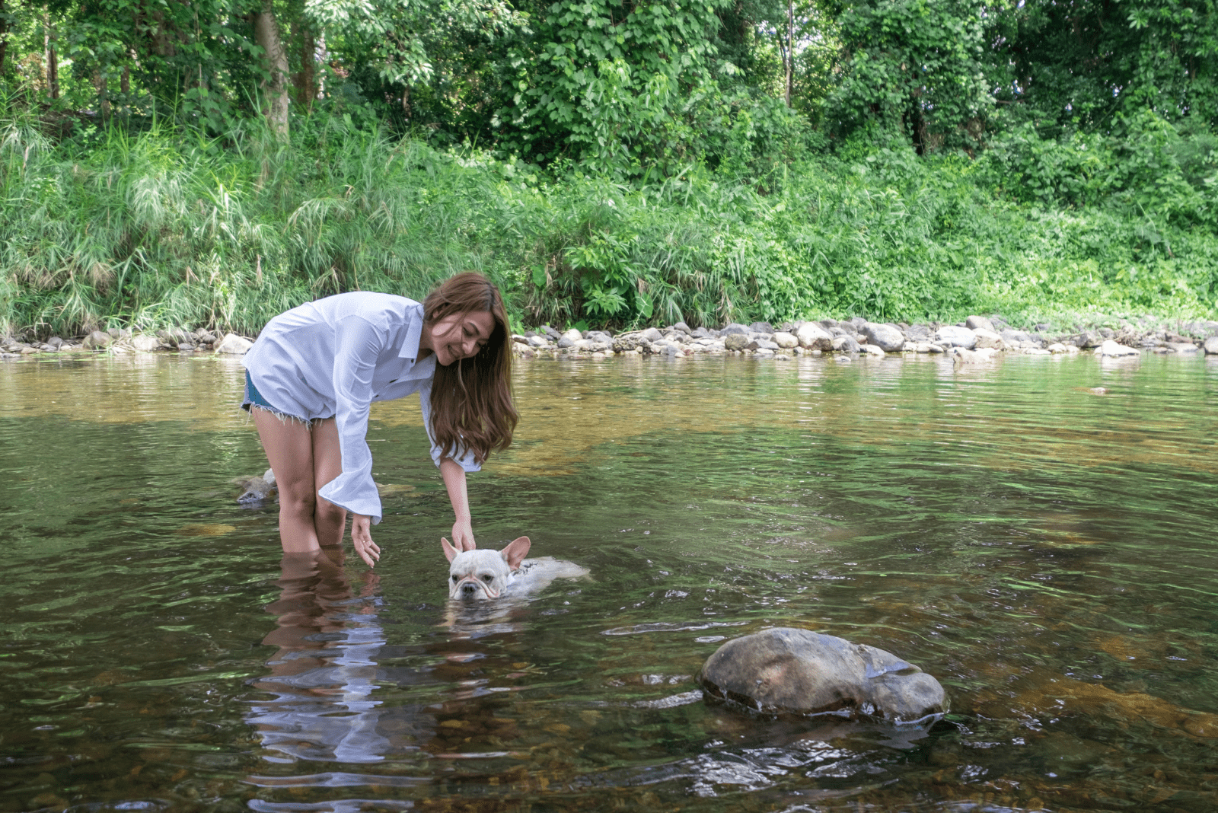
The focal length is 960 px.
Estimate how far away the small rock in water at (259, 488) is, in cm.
559.4
